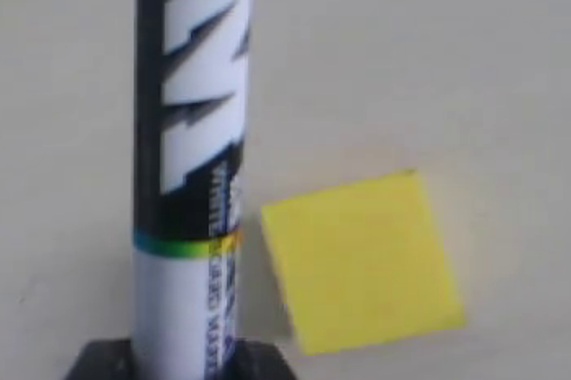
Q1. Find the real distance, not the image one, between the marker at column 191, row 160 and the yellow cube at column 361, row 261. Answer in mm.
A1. 217 mm.

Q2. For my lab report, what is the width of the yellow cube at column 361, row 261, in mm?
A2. 61 mm.

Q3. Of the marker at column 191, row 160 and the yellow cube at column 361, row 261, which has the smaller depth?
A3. The marker.

